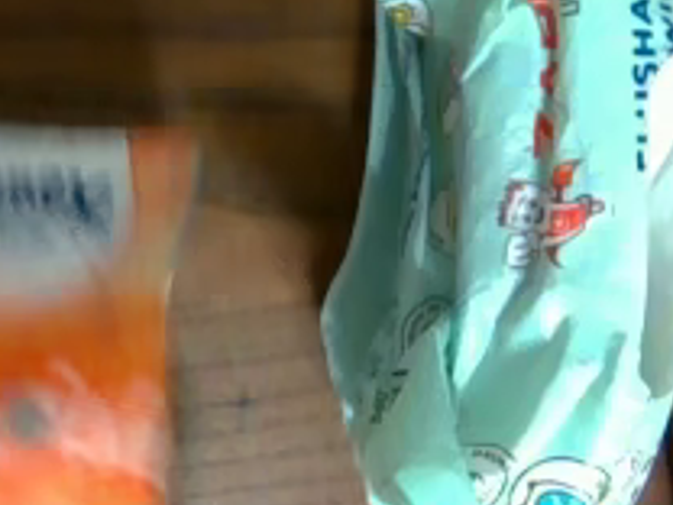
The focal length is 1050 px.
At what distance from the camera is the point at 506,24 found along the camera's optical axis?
0.468 feet

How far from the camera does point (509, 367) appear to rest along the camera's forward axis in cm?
14.5

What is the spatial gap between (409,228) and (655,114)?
0.035 metres

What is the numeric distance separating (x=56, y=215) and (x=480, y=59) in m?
0.058

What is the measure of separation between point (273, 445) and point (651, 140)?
0.076 meters

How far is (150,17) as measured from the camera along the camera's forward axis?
16.8 cm

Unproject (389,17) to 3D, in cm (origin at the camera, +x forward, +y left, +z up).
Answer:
(16.4, -0.7, 3.5)

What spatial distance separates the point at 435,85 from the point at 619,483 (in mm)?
60

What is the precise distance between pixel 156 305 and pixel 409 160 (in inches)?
1.84

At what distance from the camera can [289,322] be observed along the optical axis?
0.593ft

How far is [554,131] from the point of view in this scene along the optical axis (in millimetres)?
144

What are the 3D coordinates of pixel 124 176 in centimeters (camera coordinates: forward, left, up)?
(13.6, 2.8, 1.0)

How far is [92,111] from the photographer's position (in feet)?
0.546

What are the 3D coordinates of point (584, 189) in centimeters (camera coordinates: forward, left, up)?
(14.7, -3.0, 0.8)

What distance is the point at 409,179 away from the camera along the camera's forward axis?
0.536 ft

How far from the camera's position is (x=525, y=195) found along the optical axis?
145 mm

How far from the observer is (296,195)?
179 millimetres
